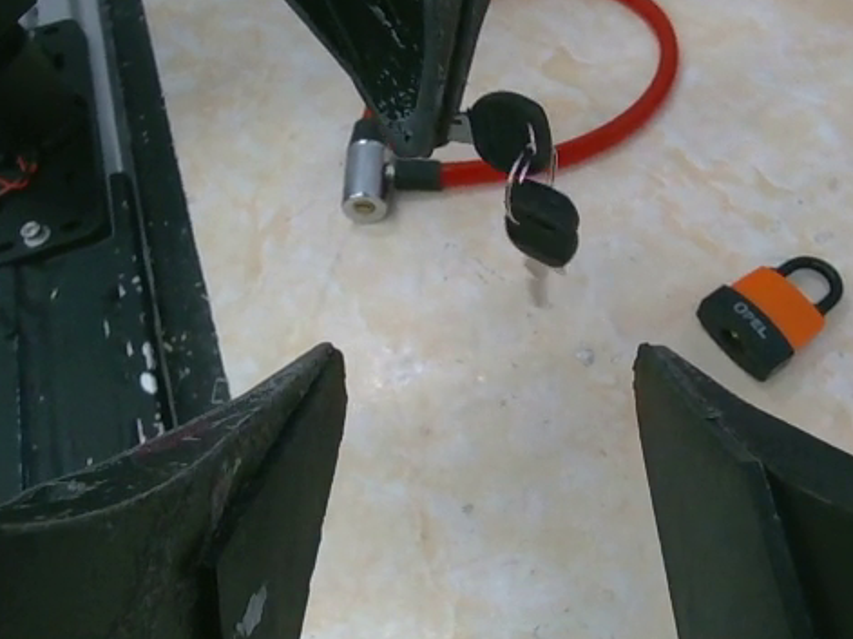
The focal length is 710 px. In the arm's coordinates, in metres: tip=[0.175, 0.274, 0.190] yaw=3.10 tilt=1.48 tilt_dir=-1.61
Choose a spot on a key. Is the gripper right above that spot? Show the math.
Key: pixel (506, 122)
Going straight down, the gripper lands at: (509, 558)
Error right in the image ≈ 0.002 m
Error up in the image ≈ 0.064 m
Image right, in the arm's axes = (cos(yaw), sin(yaw)) = (cos(3.10), sin(3.10)) = (-0.999, 0.042)
Image up, in the arm's axes = (-sin(yaw), cos(yaw)) = (-0.042, -0.999)
Move = error right * image right + error up * image up = 0.002 * (-0.999, 0.042) + 0.064 * (-0.042, -0.999) = (-0.005, -0.064) m
New position = tip + move = (0.175, 0.274) + (-0.005, -0.064) = (0.170, 0.210) m
Distance to move = sqrt((-0.005)^2 + (-0.064)^2) = 0.064 m
Lined up (within 0.02 m)? 0.064 >= 0.02, so no
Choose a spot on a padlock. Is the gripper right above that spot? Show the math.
Padlock: pixel (759, 317)
Going straight down, the gripper lands at: (509, 558)
Error right in the image ≈ 0.115 m
Error up in the image ≈ 0.096 m
Image right, in the arm's axes = (cos(yaw), sin(yaw)) = (cos(3.10), sin(3.10)) = (-0.999, 0.042)
Image up, in the arm's axes = (-sin(yaw), cos(yaw)) = (-0.042, -0.999)
Move = error right * image right + error up * image up = 0.115 * (-0.999, 0.042) + 0.096 * (-0.042, -0.999) = (-0.119, -0.091) m
New position = tip + move = (0.175, 0.274) + (-0.119, -0.091) = (0.056, 0.183) m
Distance to move = sqrt((-0.119)^2 + (-0.091)^2) = 0.150 m
Lined up (within 0.02 m)? 0.150 >= 0.02, so no
